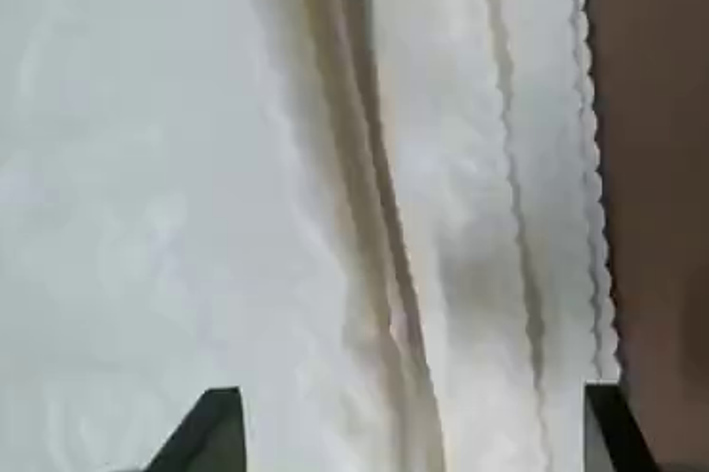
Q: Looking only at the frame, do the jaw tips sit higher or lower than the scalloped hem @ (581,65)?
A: lower
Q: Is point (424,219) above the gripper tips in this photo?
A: yes
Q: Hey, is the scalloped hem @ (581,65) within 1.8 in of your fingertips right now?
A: no
